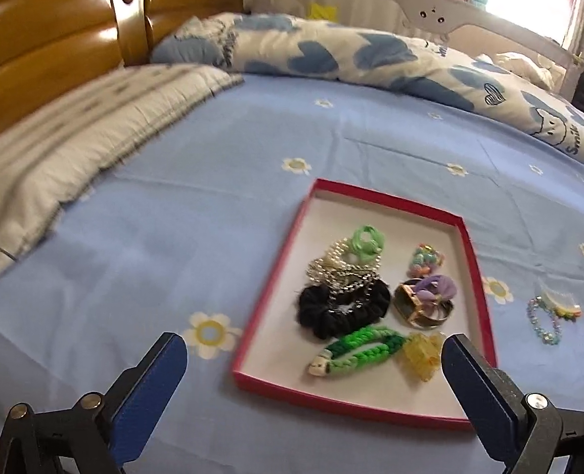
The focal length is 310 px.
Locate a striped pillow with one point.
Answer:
(57, 156)

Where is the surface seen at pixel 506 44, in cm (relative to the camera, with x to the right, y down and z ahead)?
(113.9, -108.3, 110.7)

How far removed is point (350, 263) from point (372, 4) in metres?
1.579

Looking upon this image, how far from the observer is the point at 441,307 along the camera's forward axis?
10.76 inches

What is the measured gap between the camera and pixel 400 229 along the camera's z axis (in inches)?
14.85

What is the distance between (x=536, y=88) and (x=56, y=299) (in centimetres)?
155.1

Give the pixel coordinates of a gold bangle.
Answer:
[420,310]

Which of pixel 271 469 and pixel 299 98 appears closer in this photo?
pixel 271 469

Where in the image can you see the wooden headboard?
(32, 23)

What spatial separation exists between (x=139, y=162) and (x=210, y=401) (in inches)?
15.42

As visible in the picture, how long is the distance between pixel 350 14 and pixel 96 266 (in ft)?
5.439

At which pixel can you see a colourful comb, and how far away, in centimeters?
(561, 305), 28.7 centimeters

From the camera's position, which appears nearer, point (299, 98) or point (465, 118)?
point (299, 98)

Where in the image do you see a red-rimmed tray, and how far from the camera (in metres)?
[381,199], 0.396 metres

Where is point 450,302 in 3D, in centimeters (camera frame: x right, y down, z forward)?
(16.1, 6.6, 27.7)

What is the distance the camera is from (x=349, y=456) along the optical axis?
174 mm

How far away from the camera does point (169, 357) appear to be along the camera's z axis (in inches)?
3.81

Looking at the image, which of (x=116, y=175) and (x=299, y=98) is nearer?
(x=116, y=175)

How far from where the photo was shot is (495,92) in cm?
75.9

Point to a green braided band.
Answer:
[363,344]

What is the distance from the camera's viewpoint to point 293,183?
0.429m

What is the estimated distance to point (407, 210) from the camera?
393 millimetres

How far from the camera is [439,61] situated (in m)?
0.805
